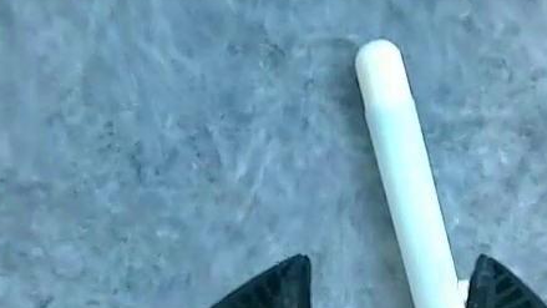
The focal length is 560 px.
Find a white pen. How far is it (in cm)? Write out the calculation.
Location: (408, 188)
Opposite edges: (402, 256), (449, 243)
Apparent size = √((449 − 402)² + (256 − 243)²) = 49 px
Real size ≈ 1.2 cm
Depth = focal length × real size ÷ apparent size = 560 × 1.2 ÷ 49 = 13.7 cm
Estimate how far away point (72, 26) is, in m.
0.13
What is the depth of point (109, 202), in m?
0.14
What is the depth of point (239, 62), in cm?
13.4
